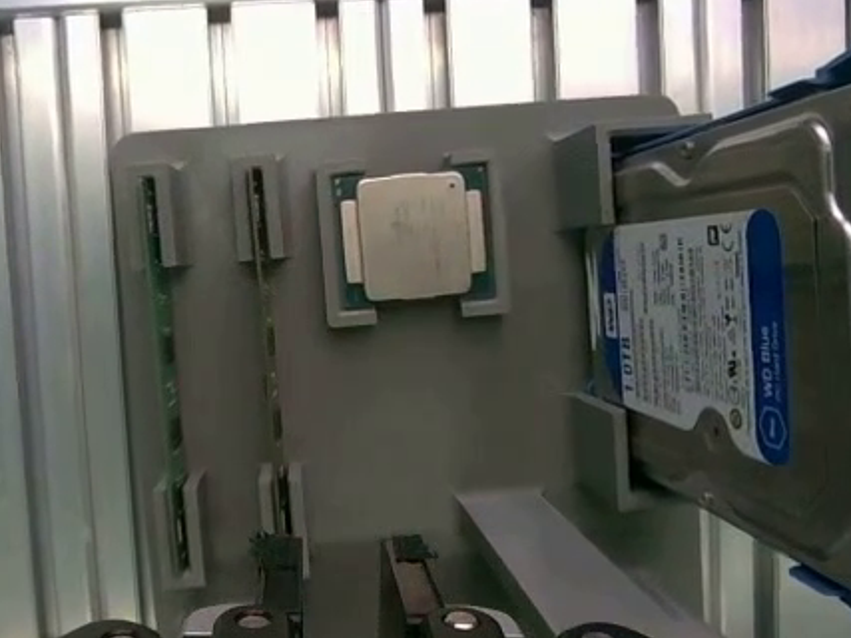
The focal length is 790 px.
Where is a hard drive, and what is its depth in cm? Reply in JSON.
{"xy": [756, 264], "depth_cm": 17.8}
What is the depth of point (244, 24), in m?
0.288
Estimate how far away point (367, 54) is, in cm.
29.0
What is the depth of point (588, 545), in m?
0.236
